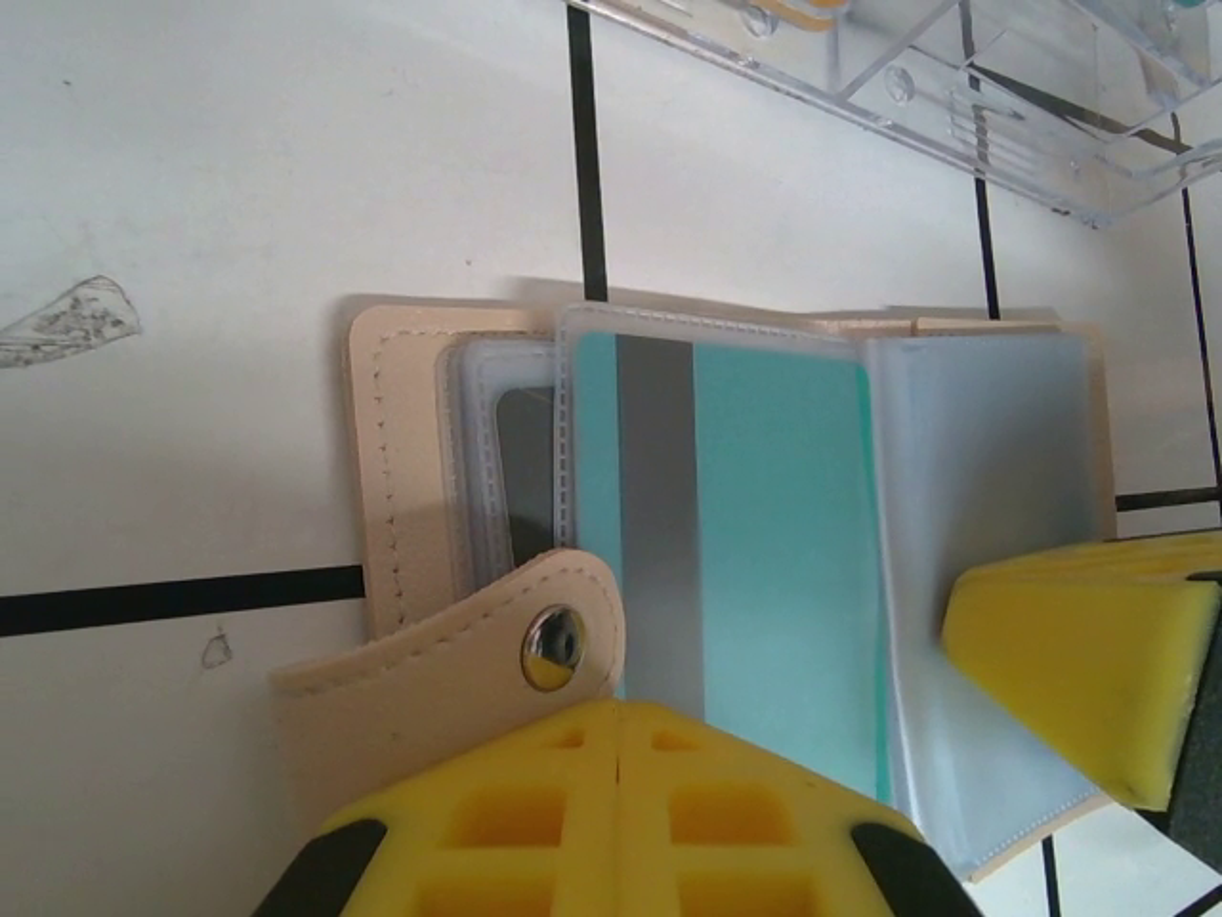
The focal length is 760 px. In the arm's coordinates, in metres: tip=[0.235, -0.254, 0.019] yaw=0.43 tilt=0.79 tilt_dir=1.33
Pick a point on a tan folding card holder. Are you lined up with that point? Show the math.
Tan folding card holder: pixel (411, 478)
Where the gripper would land, going straight down: (571, 720)
Error right in the image ≈ -0.025 m
Error up in the image ≈ 0.032 m
Image right, in the arm's axes = (cos(yaw), sin(yaw)) = (cos(0.43), sin(0.43)) = (0.909, 0.417)
Image up, in the arm's axes = (-sin(yaw), cos(yaw)) = (-0.417, 0.909)
Move = error right · image right + error up · image up = -0.025 · (0.909, 0.417) + 0.032 · (-0.417, 0.909) = (-0.036, 0.019) m
New position = tip + move = (0.235, -0.254) + (-0.036, 0.019) = (0.199, -0.235) m
Distance to move = √((-0.036)² + 0.019²) = 0.041 m
Lined up (within 0.02 m)? 0.041 ≥ 0.02, so no
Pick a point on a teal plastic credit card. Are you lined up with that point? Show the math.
Teal plastic credit card: pixel (764, 554)
Where the gripper would land, going straight down: (571, 720)
Error right in the image ≈ 0.027 m
Error up in the image ≈ 0.023 m
Image right, in the arm's axes = (cos(yaw), sin(yaw)) = (cos(0.43), sin(0.43)) = (0.909, 0.417)
Image up, in the arm's axes = (-sin(yaw), cos(yaw)) = (-0.417, 0.909)
Move = error right · image right + error up · image up = 0.027 · (0.909, 0.417) + 0.023 · (-0.417, 0.909) = (0.015, 0.032) m
New position = tip + move = (0.235, -0.254) + (0.015, 0.032) = (0.250, -0.222) m
Distance to move = √(0.015² + 0.032²) = 0.035 m
Lined up (within 0.02 m)? 0.035 ≥ 0.02, so no
